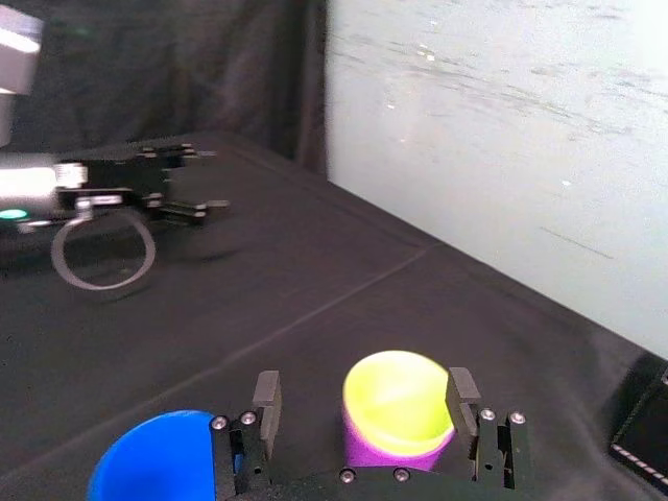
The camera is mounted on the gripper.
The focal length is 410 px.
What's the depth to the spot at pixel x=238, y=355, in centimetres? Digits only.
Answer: 36.7
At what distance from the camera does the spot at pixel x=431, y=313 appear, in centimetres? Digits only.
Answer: 43.4
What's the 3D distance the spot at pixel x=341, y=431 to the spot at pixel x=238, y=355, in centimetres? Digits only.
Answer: 11.7
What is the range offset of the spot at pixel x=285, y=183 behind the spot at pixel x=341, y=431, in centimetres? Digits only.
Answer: 37.2
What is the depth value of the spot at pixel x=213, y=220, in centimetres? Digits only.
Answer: 56.2
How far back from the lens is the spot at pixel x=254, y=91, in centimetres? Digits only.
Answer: 88.5
